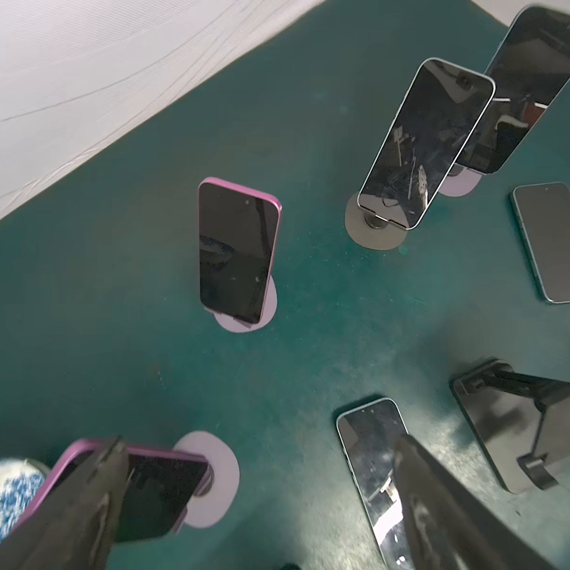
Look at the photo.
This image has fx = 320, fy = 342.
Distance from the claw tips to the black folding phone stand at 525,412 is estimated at 392 millimetres.
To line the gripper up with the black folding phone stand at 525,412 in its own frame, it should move 289 millimetres to the right and 192 millimetres down.
